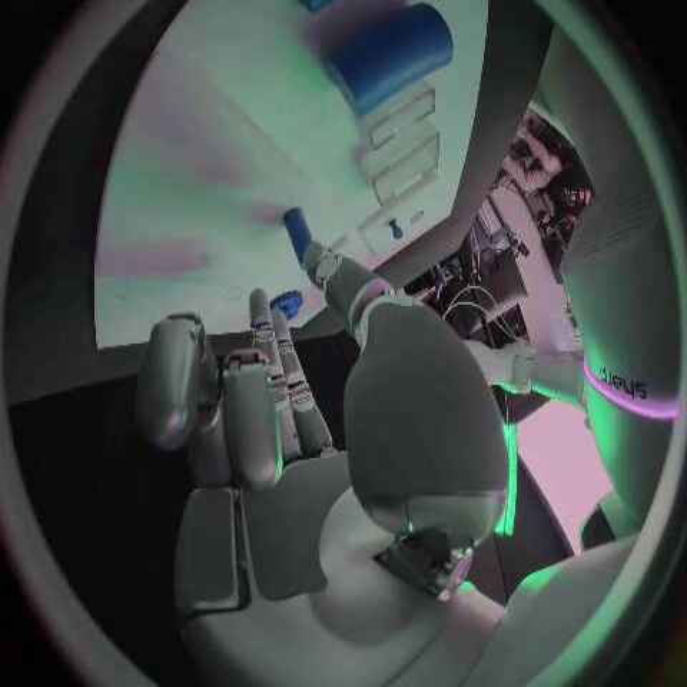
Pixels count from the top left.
Operator: How far away does the point at [205, 234] sit from the point where this was shot? Round it.
Robot: 4 in.
Operator: Between the point at [312, 213] and the point at [465, 281], which is further from where the shot was taken?
Robot: The point at [465, 281].
Operator: Camera distance of the point at [391, 268]? Round it.
Robot: 17 in.
Operator: closer one? the point at [231, 338] / the point at [216, 307]
Robot: The point at [216, 307].
